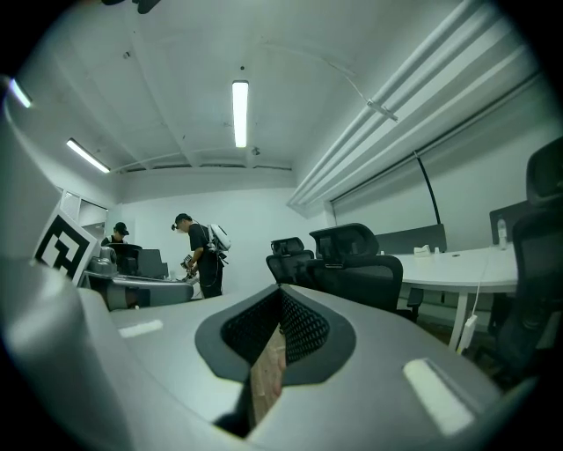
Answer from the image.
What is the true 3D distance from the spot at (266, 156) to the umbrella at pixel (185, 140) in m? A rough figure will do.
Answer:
This photo doesn't show any umbrella.
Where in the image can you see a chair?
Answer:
(356, 263)
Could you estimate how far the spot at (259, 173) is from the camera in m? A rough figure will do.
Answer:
The estimated depth of the spot at (259, 173) from the camera is 3.2 m.
